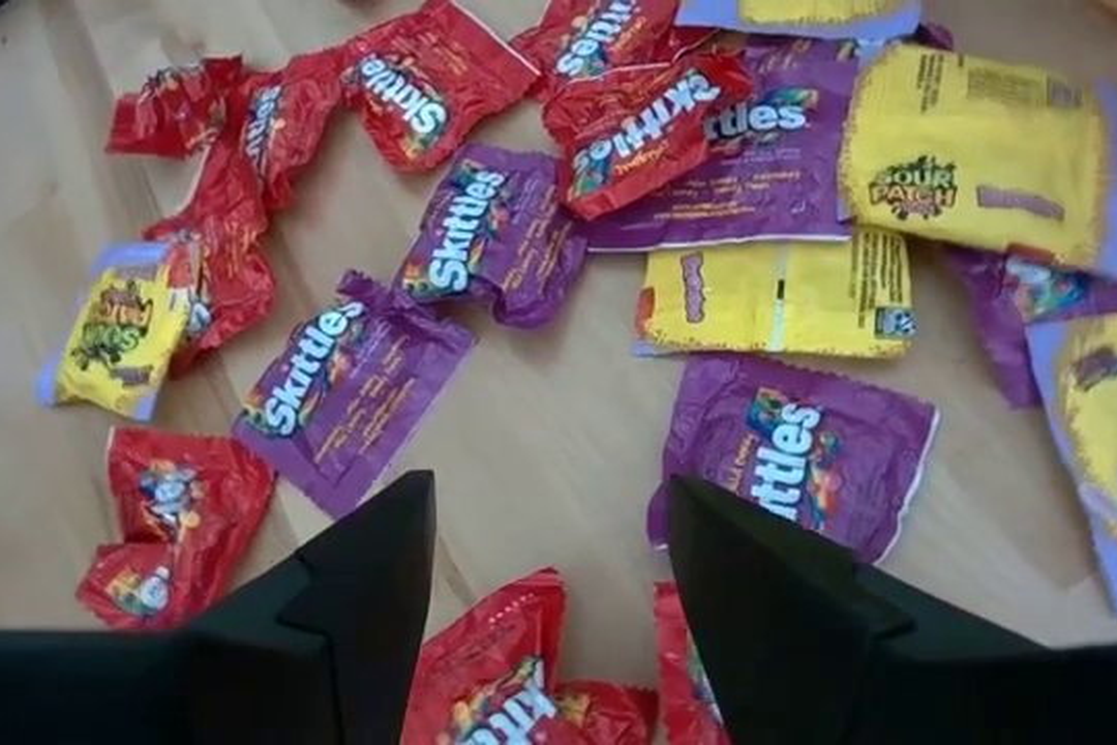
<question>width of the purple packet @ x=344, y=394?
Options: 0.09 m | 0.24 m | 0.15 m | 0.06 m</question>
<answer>0.06 m</answer>
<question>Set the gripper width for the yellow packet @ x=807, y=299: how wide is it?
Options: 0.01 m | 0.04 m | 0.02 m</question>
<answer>0.04 m</answer>
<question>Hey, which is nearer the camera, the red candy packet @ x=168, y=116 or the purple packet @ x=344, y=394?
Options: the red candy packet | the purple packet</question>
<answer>the purple packet</answer>
